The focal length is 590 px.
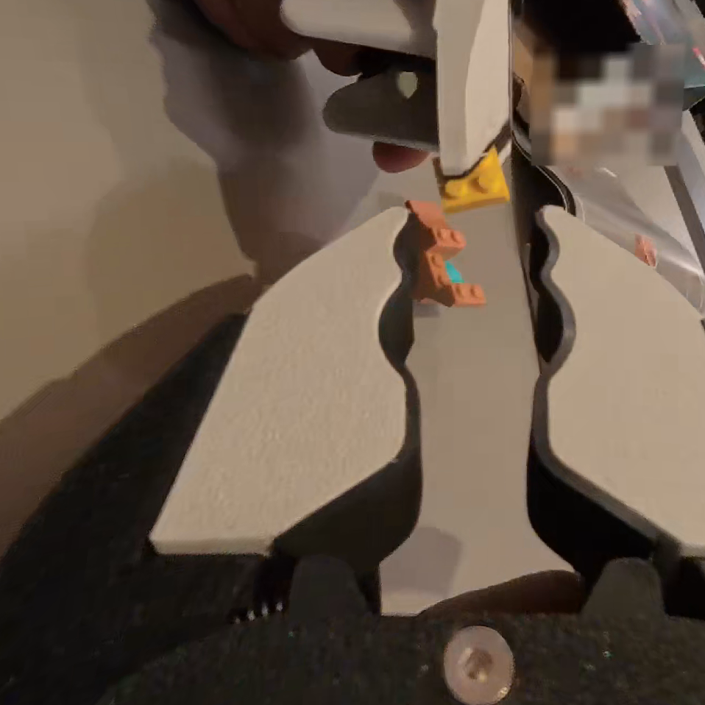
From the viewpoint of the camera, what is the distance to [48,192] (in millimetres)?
166

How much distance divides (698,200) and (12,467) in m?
0.617

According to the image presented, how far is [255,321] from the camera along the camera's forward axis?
0.098 metres

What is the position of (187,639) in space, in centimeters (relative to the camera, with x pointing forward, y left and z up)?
(6.4, 1.4, -2.5)

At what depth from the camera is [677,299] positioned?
89 millimetres

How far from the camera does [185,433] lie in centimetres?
8.3

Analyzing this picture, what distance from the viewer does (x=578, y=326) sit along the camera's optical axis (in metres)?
0.088

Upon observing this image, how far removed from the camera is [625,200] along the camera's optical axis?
0.391 meters

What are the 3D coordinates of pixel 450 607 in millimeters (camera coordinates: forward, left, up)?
(190, -32, -74)

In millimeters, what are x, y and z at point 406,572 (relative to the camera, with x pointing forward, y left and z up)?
(187, -19, -62)

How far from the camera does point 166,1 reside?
214mm

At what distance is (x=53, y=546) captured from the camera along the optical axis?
0.241 feet

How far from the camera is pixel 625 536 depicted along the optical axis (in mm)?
65
